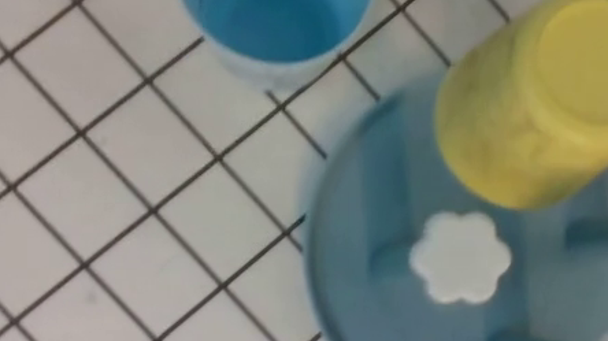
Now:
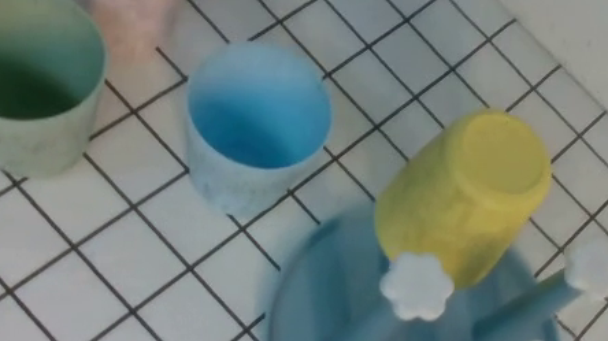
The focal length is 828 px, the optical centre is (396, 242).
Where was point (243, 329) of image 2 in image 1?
[281, 232]
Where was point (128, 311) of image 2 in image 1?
[147, 210]
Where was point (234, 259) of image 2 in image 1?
[271, 146]
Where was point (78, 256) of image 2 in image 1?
[87, 144]
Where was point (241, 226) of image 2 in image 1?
[280, 103]
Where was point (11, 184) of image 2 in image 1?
[3, 54]
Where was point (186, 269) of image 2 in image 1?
[214, 158]
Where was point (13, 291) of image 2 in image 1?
[15, 186]
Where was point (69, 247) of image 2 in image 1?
[75, 133]
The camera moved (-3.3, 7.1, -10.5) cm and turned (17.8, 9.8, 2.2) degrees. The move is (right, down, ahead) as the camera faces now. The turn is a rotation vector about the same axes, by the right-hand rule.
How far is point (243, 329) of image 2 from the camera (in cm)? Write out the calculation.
In image 1: (281, 232)
Lens distortion: small
Corrected for the turn = (281, 232) rotated by (-17.8, -9.8, -2.2) degrees = (126, 510)
Disparity in y = 510 − 329 = 181 px
Pixels from centre = 510 − 242 = 268 px
Depth = (focal length × move down − pixels from centre × move ahead) / disparity = (828 × 7.1 − 268 × (-10.5)) / 181 = (5878.8 − (-2814)) / 181 = 8692.8 / 181 = 48.0 cm
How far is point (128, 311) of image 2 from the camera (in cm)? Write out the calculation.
In image 1: (147, 210)
Lens distortion: small
Corrected for the turn = (147, 210) rotated by (-17.8, -9.8, -2.2) degrees = (-29, 495)
Disparity in y = 495 − 311 = 184 px
Pixels from centre = 495 − 242 = 253 px
Depth = (focal length × move down − pixels from centre × move ahead) / disparity = (828 × 7.1 − 253 × (-10.5)) / 184 = (5878.8 − (-2656.5)) / 184 = 8535.3 / 184 = 46.4 cm
